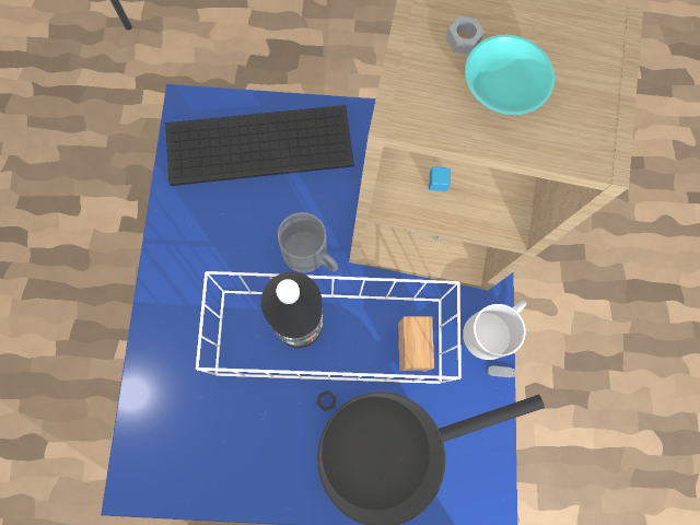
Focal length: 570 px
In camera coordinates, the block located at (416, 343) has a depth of 97 cm.
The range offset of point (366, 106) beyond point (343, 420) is 16 cm.
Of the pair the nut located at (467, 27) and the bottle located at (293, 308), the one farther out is the bottle.
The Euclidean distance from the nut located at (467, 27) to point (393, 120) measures 13 cm.
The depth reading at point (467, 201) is 83 cm.
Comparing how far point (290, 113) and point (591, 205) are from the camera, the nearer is point (591, 205).
